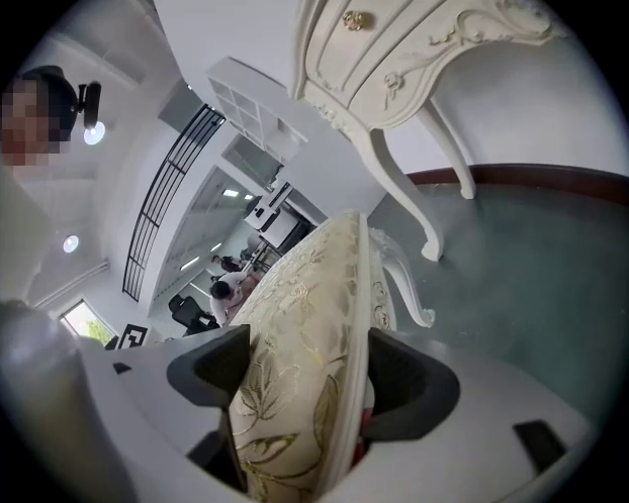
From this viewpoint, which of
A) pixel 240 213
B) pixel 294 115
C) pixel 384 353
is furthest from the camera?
pixel 240 213

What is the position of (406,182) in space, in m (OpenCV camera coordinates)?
(0.261, -0.197, 0.378)

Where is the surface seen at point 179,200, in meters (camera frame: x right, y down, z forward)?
(-2.964, -1.140, 2.591)

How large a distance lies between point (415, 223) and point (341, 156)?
732 mm

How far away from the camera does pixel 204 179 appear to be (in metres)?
2.60

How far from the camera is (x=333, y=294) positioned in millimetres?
106

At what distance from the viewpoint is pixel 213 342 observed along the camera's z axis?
6.9cm

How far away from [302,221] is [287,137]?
1.35 m

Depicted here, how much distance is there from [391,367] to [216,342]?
0.10 metres

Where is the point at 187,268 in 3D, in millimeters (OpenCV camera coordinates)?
(-4728, 617, 4667)

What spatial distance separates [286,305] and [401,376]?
0.292 feet

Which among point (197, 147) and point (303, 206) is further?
point (197, 147)

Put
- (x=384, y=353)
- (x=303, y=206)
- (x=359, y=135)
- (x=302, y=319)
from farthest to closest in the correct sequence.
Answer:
(x=303, y=206) > (x=359, y=135) > (x=302, y=319) > (x=384, y=353)

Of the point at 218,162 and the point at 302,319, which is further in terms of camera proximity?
the point at 218,162

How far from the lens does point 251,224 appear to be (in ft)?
7.77

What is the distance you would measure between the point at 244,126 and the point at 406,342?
2101mm

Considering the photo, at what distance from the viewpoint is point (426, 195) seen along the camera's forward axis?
772 millimetres

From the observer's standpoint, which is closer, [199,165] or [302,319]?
[302,319]

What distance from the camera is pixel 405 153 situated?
0.76 m

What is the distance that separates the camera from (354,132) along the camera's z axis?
1.047ft

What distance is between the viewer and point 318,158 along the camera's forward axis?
1012 mm

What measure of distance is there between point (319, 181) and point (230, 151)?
294.4cm

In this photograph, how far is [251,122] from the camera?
128.6cm
